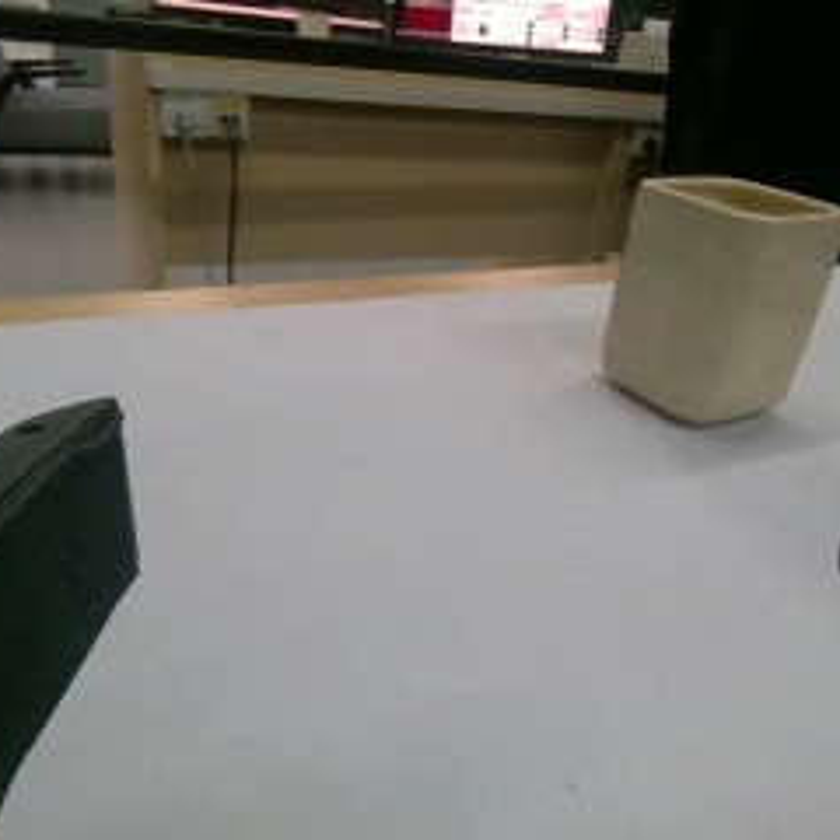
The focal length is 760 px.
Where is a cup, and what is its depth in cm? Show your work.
Pixel: (722, 299)
Edge pixels: (616, 277), (813, 326)
Span in the image = sqrt((813 - 616)^2 + (326 - 277)^2) = 203 px
Real span: about 9.9 cm
Distance = focal length * real span / span in the image = 760 * 9.9 / 203 = 37.1 cm
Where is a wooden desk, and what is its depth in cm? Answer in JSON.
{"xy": [369, 173], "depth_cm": 173.2}
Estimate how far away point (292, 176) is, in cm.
165.8
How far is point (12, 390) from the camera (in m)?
0.355
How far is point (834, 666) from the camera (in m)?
0.246
